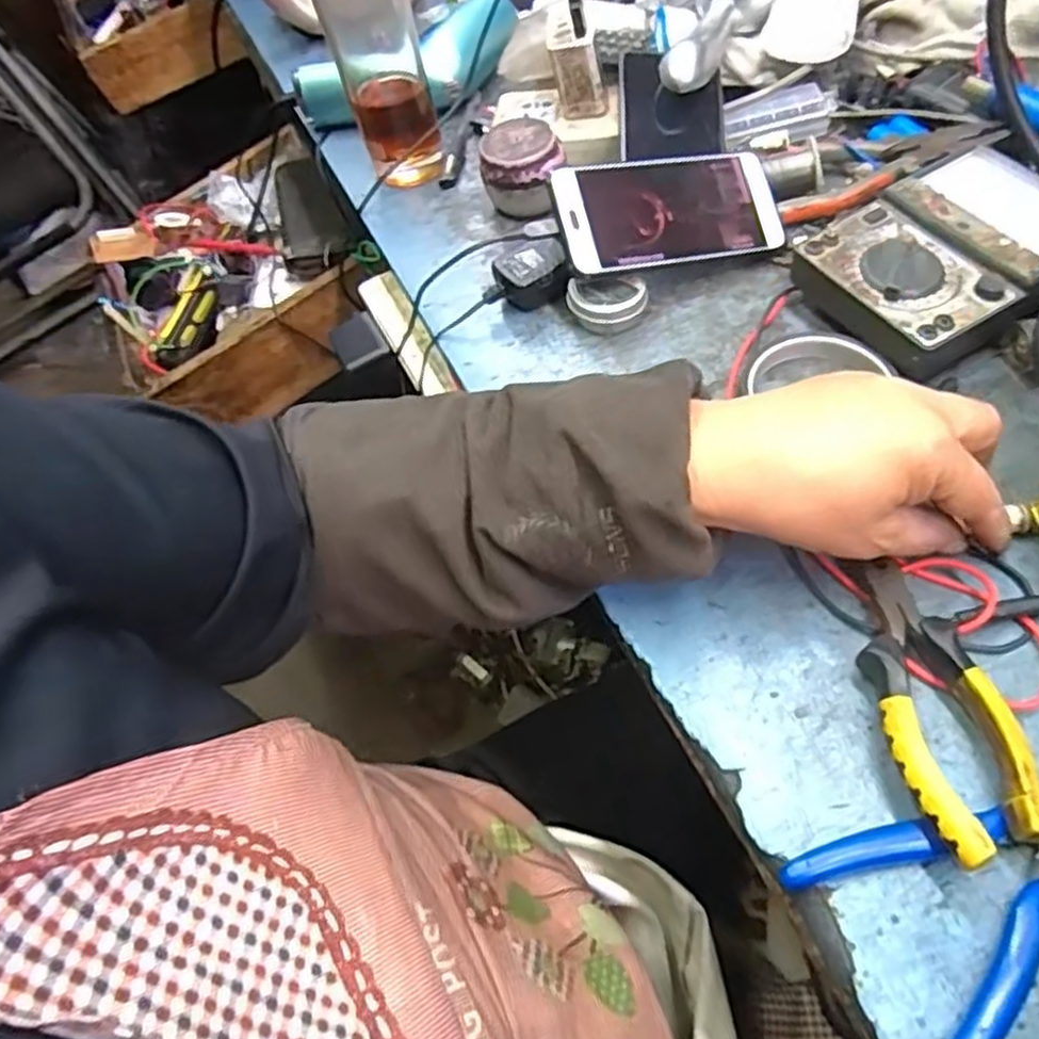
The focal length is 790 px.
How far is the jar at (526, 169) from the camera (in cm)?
57.1
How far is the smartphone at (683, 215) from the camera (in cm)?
51.8
